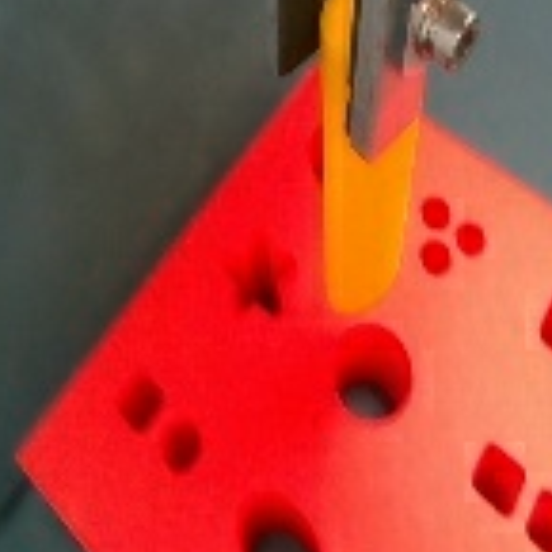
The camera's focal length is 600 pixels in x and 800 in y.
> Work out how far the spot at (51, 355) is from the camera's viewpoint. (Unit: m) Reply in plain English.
The spot at (51, 355) sits 0.314 m from the camera.
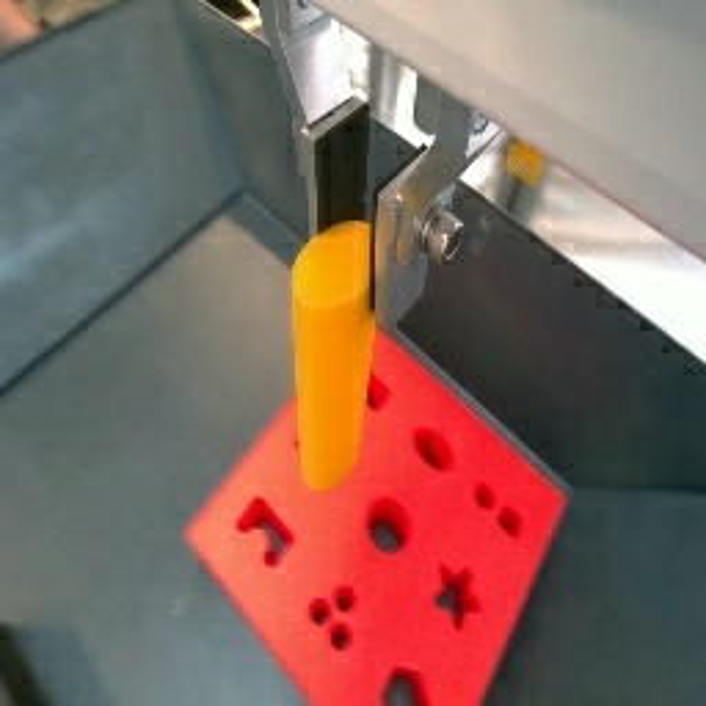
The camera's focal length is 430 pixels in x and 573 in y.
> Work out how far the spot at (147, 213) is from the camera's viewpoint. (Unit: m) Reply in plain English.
The spot at (147, 213) sits 0.520 m from the camera.
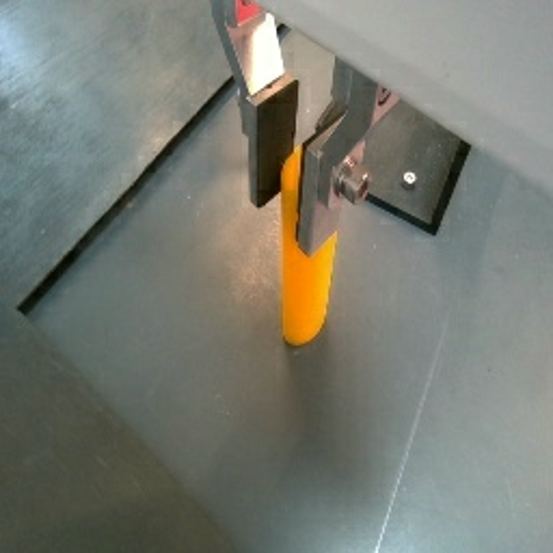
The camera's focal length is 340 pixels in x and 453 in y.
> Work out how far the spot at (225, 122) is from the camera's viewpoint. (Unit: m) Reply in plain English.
The spot at (225, 122) sits 0.328 m from the camera.
